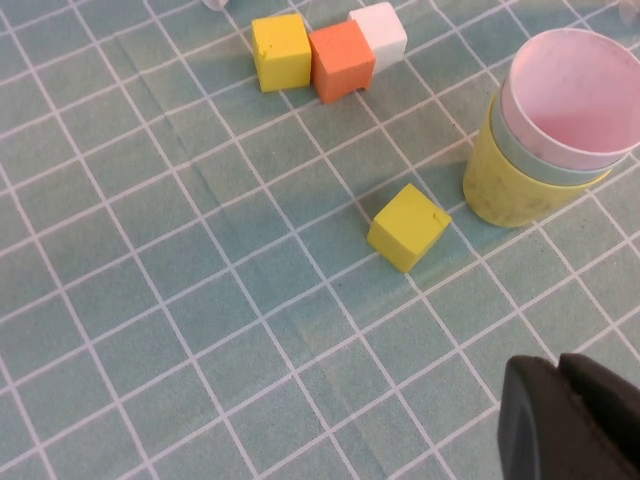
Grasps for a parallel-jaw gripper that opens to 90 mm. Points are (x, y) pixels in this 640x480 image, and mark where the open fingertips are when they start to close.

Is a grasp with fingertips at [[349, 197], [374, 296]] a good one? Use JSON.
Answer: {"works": false, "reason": "slips"}

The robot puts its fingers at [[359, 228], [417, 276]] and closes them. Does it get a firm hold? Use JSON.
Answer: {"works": true}

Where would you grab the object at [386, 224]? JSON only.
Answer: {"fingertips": [[371, 206], [437, 265]]}

